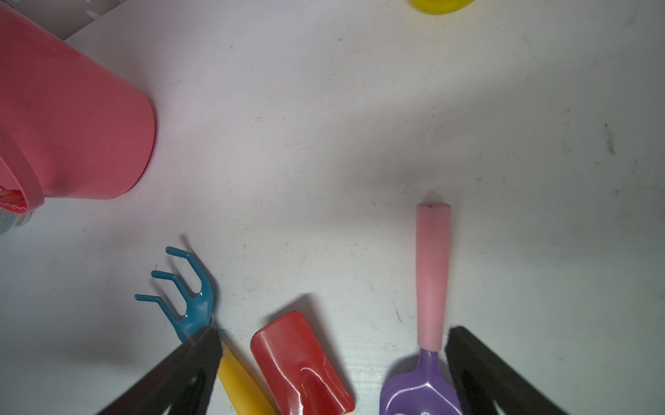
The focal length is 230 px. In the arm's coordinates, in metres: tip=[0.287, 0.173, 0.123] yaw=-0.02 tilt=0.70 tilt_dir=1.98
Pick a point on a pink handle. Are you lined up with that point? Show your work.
Pink handle: at (433, 213)
Where the gripper would land if lowered straight down: (378, 289)
Gap right in the image ≈ 0.046 m
Gap up in the image ≈ 0.057 m
Image right, in the arm's axes = (cos(yaw), sin(yaw)) = (cos(-0.02), sin(-0.02)) = (1.000, -0.020)
Image up, in the arm's axes = (-sin(yaw), cos(yaw)) = (0.020, 1.000)
Move = gap right × image right + gap up × image up = 0.046 × (1.000, -0.020) + 0.057 × (0.020, 1.000) = (0.047, 0.056) m
Goal = tip + move = (0.287, 0.173) + (0.047, 0.056) = (0.334, 0.229) m
Distance to move = √(0.047² + 0.056²) = 0.073 m
Lined up (within 0.02 m)? 0.073 ≥ 0.02, so no
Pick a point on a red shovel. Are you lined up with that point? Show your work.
Red shovel: at (306, 385)
Where the gripper would land if lowered straight down: (378, 289)
Gap right in the image ≈ -0.065 m
Gap up in the image ≈ -0.081 m
Image right, in the arm's axes = (cos(yaw), sin(yaw)) = (cos(-0.02), sin(-0.02)) = (1.000, -0.020)
Image up, in the arm's axes = (-sin(yaw), cos(yaw)) = (0.020, 1.000)
Move = gap right × image right + gap up × image up = -0.065 × (1.000, -0.020) + (-0.081) × (0.020, 1.000) = (-0.067, -0.080) m
Goal = tip + move = (0.287, 0.173) + (-0.067, -0.080) = (0.220, 0.093) m
Distance to move = √((-0.067)² + (-0.080)²) = 0.104 m
Lined up (within 0.02 m)? 0.104 ≥ 0.02, so no
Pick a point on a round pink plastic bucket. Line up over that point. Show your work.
Round pink plastic bucket: at (77, 120)
Where the gripper would land if lowered straight down: (378, 289)
Gap right in the image ≈ -0.289 m
Gap up in the image ≈ 0.149 m
Image right, in the arm's axes = (cos(yaw), sin(yaw)) = (cos(-0.02), sin(-0.02)) = (1.000, -0.020)
Image up, in the arm's axes = (-sin(yaw), cos(yaw)) = (0.020, 1.000)
Move = gap right × image right + gap up × image up = -0.289 × (1.000, -0.020) + 0.149 × (0.020, 1.000) = (-0.286, 0.155) m
Goal = tip + move = (0.287, 0.173) + (-0.286, 0.155) = (0.001, 0.328) m
Distance to move = √((-0.286)² + 0.155²) = 0.325 m
Lined up already (within 0.02 m)? 0.325 ≥ 0.02, so no
